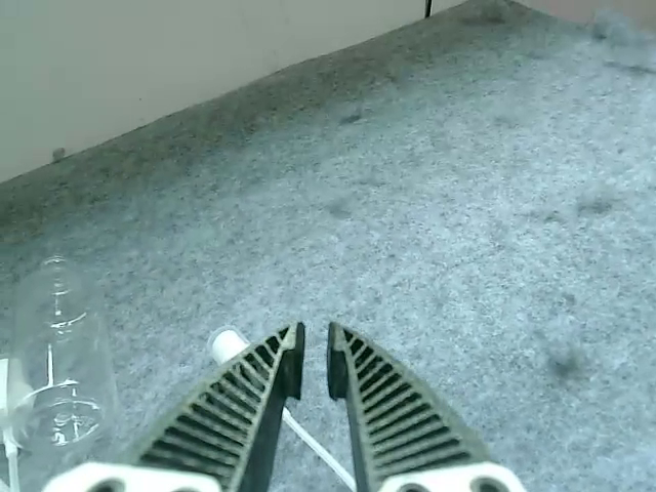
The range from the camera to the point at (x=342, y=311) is 240 mm.
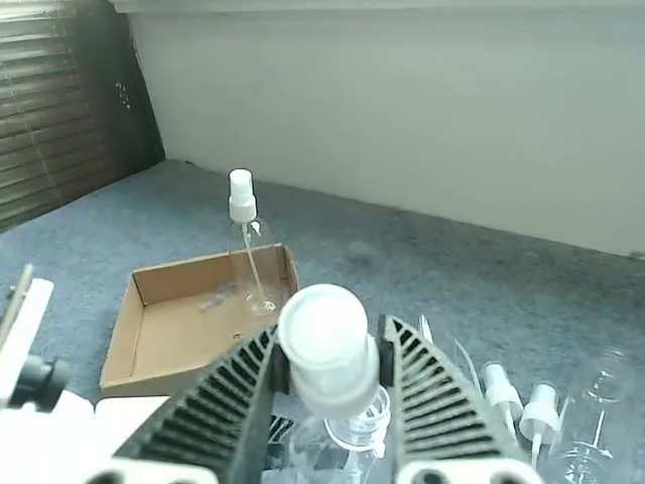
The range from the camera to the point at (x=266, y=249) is 409 mm.
